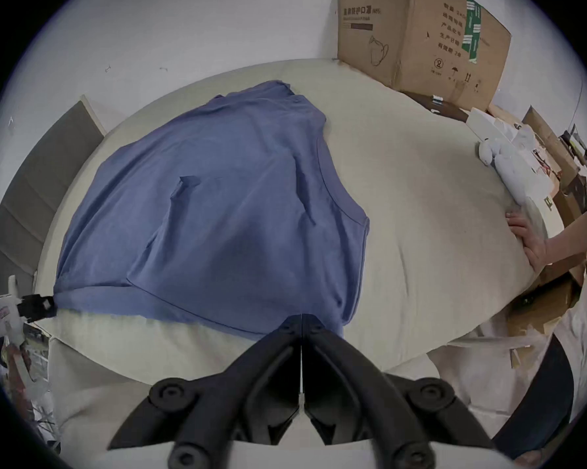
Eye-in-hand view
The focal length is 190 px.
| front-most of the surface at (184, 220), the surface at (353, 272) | the surface at (353, 272) |
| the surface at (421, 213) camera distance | 18.4 cm |
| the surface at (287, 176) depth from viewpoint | 21.6 cm |
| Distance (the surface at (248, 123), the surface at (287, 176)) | 17.5 cm |
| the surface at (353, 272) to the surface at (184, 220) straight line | 19.2 cm |
